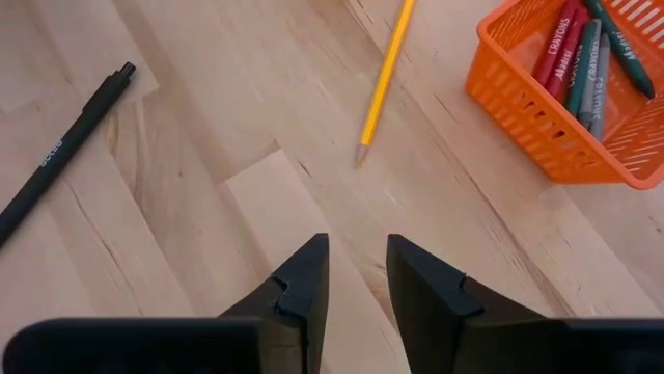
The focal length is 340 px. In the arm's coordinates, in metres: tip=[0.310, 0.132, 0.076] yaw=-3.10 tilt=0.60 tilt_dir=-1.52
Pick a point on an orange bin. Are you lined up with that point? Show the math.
Orange bin: at (579, 160)
Spot straight below the gripper: (349, 258)
Offset right in the picture ≈ 0.121 m
Offset up in the picture ≈ 0.049 m
Picture right, in the arm's axes = (cos(yaw), sin(yaw)) = (cos(-3.10), sin(-3.10)) = (-0.999, -0.042)
Picture up, in the arm's axes = (-sin(yaw), cos(yaw)) = (0.042, -0.999)
Move = offset right * picture right + offset up * picture up = 0.121 * (-0.999, -0.042) + 0.049 * (0.042, -0.999) = (-0.119, -0.054) m
New position = tip + move = (0.310, 0.132) + (-0.119, -0.054) = (0.191, 0.078) m
Distance to move = sqrt((-0.119)^2 + (-0.054)^2) = 0.131 m
Lined up (within 0.02 m)? 0.131 >= 0.02, so no
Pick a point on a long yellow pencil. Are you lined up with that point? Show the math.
Long yellow pencil: at (377, 104)
Spot straight below the gripper: (349, 258)
Offset right in the picture ≈ 0.019 m
Offset up in the picture ≈ 0.096 m
Picture right, in the arm's axes = (cos(yaw), sin(yaw)) = (cos(-3.10), sin(-3.10)) = (-0.999, -0.042)
Picture up, in the arm's axes = (-sin(yaw), cos(yaw)) = (0.042, -0.999)
Move = offset right * picture right + offset up * picture up = 0.019 * (-0.999, -0.042) + 0.096 * (0.042, -0.999) = (-0.015, -0.097) m
New position = tip + move = (0.310, 0.132) + (-0.015, -0.097) = (0.295, 0.035) m
Distance to move = sqrt((-0.015)^2 + (-0.097)^2) = 0.098 m
Lined up (within 0.02 m)? 0.098 >= 0.02, so no
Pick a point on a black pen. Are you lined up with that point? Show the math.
Black pen: at (114, 86)
Spot straight below the gripper: (349, 258)
Offset right in the picture ≈ -0.148 m
Offset up in the picture ≈ 0.106 m
Picture right, in the arm's axes = (cos(yaw), sin(yaw)) = (cos(-3.10), sin(-3.10)) = (-0.999, -0.042)
Picture up, in the arm's axes = (-sin(yaw), cos(yaw)) = (0.042, -0.999)
Move = offset right * picture right + offset up * picture up = -0.148 * (-0.999, -0.042) + 0.106 * (0.042, -0.999) = (0.152, -0.100) m
New position = tip + move = (0.310, 0.132) + (0.152, -0.100) = (0.462, 0.032) m
Distance to move = sqrt(0.152^2 + (-0.100)^2) = 0.182 m
Lined up (within 0.02 m)? 0.182 >= 0.02, so no
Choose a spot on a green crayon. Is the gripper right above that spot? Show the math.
Green crayon: at (626, 55)
Spot straight below the gripper: (349, 258)
Offset right in the picture ≈ 0.189 m
Offset up in the picture ≈ 0.133 m
Picture right, in the arm's axes = (cos(yaw), sin(yaw)) = (cos(-3.10), sin(-3.10)) = (-0.999, -0.042)
Picture up, in the arm's axes = (-sin(yaw), cos(yaw)) = (0.042, -0.999)
Move = offset right * picture right + offset up * picture up = 0.189 * (-0.999, -0.042) + 0.133 * (0.042, -0.999) = (-0.183, -0.141) m
New position = tip + move = (0.310, 0.132) + (-0.183, -0.141) = (0.127, -0.009) m
Distance to move = sqrt((-0.183)^2 + (-0.141)^2) = 0.231 m
Lined up (within 0.02 m)? 0.231 >= 0.02, so no
